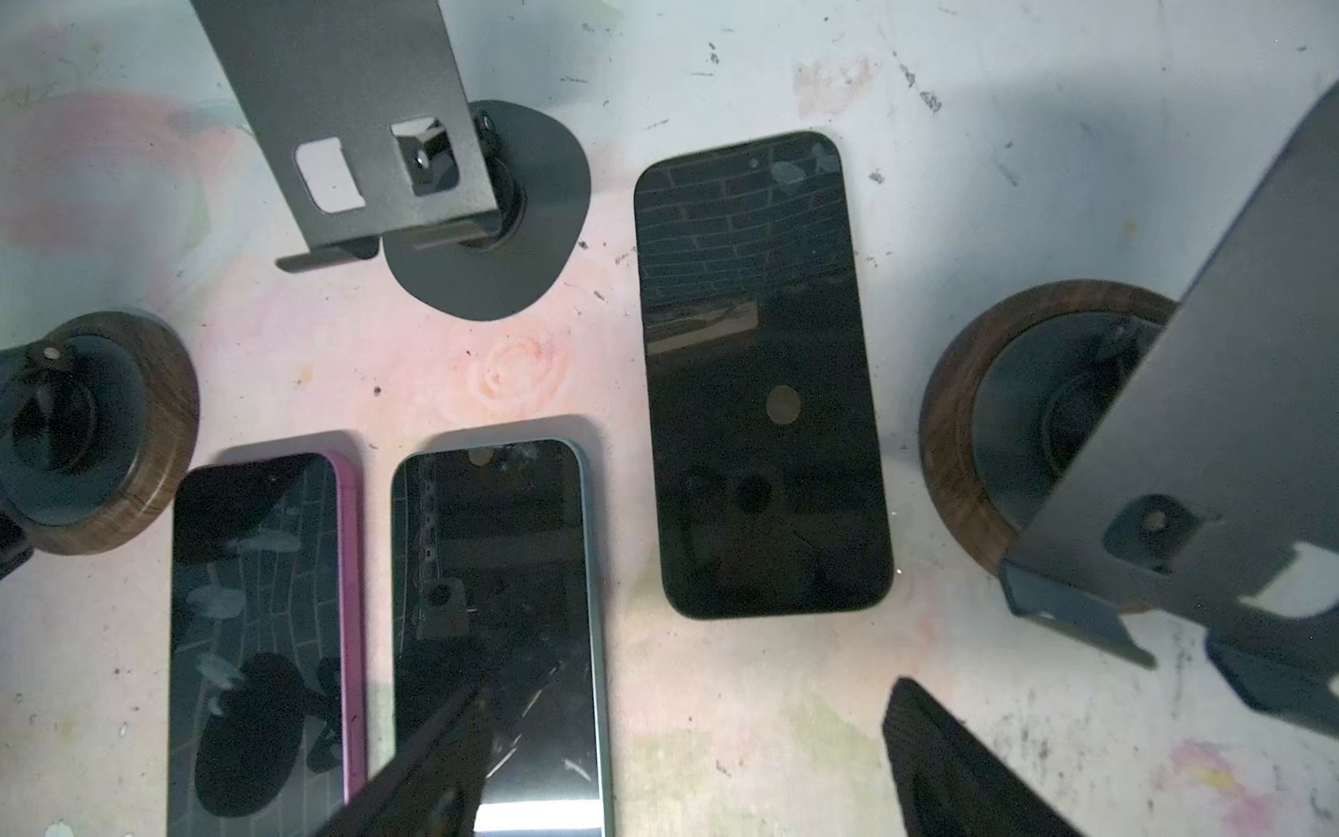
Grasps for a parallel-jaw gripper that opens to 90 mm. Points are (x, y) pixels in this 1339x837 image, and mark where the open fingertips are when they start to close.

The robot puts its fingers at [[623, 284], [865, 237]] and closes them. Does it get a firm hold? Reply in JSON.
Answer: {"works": true}

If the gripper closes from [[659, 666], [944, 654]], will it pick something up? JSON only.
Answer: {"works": false, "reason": "misses"}

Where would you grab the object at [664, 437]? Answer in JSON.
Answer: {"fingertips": [[624, 388], [890, 354]]}

